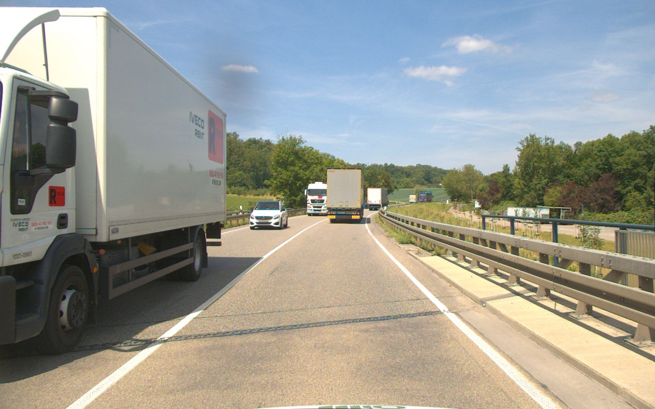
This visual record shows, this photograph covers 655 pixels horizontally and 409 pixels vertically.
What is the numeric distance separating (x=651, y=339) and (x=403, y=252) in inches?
486

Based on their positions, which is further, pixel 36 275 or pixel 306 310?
pixel 306 310

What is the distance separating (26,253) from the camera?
17.5ft

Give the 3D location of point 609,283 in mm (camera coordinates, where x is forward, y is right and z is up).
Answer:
(6331, 3178, -897)

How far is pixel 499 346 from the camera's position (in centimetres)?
614

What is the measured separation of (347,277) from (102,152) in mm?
6785

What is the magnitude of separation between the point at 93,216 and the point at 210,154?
5408mm

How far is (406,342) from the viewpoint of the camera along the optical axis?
6.17m

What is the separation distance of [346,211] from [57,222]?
34684 mm

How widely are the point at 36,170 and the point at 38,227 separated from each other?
592 millimetres

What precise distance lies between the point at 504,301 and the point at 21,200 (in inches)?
254

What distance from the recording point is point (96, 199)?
644cm

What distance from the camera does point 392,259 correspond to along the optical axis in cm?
1527

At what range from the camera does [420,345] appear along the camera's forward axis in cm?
614

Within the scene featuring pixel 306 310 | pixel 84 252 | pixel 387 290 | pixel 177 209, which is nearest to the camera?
pixel 84 252

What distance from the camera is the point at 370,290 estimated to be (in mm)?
10001

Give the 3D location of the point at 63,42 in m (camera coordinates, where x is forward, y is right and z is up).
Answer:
(6.59, -3.22, 1.81)

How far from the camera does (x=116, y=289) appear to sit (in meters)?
6.70

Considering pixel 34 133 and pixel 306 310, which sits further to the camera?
pixel 306 310

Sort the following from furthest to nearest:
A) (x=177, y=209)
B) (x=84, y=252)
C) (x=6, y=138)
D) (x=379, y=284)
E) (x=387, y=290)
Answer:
(x=379, y=284)
(x=387, y=290)
(x=177, y=209)
(x=6, y=138)
(x=84, y=252)

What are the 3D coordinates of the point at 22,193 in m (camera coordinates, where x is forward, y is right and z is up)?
(5.35, -3.02, 0.08)

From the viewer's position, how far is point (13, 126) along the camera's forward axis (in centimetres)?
685

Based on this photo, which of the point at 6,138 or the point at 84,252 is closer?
the point at 84,252
